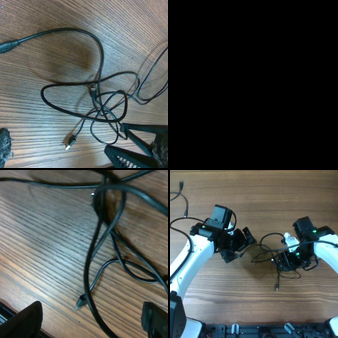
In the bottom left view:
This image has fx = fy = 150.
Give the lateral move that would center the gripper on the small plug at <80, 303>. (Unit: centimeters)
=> left 1.7 cm
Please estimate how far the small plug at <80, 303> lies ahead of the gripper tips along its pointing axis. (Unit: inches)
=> 2.9 in
